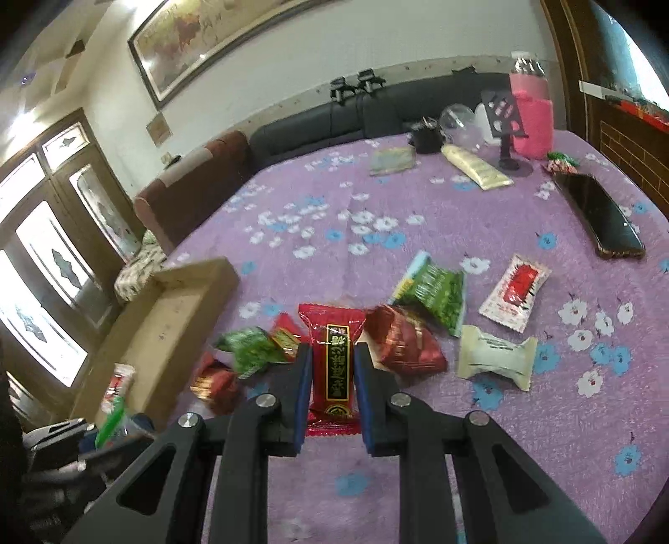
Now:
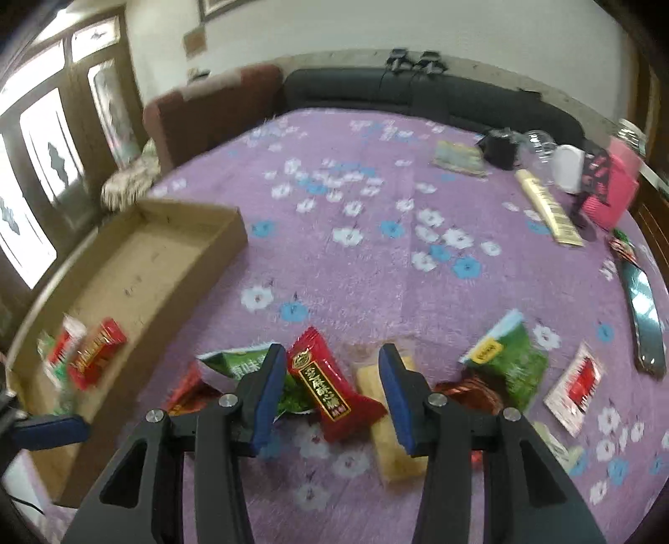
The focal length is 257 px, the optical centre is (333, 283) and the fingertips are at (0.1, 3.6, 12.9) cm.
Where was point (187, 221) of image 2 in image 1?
[194, 278]
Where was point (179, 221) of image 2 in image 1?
[187, 281]
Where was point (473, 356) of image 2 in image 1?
[396, 295]
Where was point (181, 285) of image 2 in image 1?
[193, 318]
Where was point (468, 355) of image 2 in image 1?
[392, 296]
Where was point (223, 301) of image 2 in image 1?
[228, 319]
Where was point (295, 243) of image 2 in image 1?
[270, 268]
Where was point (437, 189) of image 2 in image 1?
[371, 193]
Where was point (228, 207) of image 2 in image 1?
[218, 258]
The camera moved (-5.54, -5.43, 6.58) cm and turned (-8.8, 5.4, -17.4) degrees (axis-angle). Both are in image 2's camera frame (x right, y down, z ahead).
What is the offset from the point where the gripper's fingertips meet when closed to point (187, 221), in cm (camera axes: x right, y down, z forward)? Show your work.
Match in image 1: (194, 278)
Lens distortion: noticeable, but triangulation still works here
Corrected for the turn = (194, 278) rotated by (8.8, -5.4, 17.4) degrees = (172, 188)
Shift in y = 188 - 221 = -33 px
Pixels from centre = 188 - 283 = -95 px
Depth = (focal length * move down - pixels from centre * move ahead) / shift = (257 * (-5.43) - (-95) * 6.58) / (-33) = (-1395.51 - (-625.1)) / (-33) = -770.41 / (-33) = 23.3 cm
Right of the camera ≈ -15.3 cm
Down from the camera ≈ -6.5 cm
Offset = (right, down, depth) - fingertips = (-15.3, -6.5, 23.3) - (0.1, 3.6, 12.9) = (-15.4, -10.1, 10.4) cm
Is that point where the fingertips would close? no
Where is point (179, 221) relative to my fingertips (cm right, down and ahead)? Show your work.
Match in image 1: (187, 281)
Lens distortion: noticeable, but triangulation still works here
Corrected for the turn = (187, 281) rotated by (8.8, -5.4, 17.4) degrees = (163, 189)
Shift in y = 189 - 221 = -32 px
Pixels from centre = 189 - 283 = -94 px
Depth = (focal length * move down - pixels from centre * move ahead) / shift = (257 * (-5.43) - (-94) * 6.58) / (-32) = (-1395.51 - (-618.52)) / (-32) = -776.99 / (-32) = 24.3 cm
Right of the camera ≈ -17.2 cm
Down from the camera ≈ -6.9 cm
Offset = (right, down, depth) - fingertips = (-17.2, -6.9, 24.3) - (0.1, 3.6, 12.9) = (-17.3, -10.5, 11.4) cm
Is that point where the fingertips would close? no
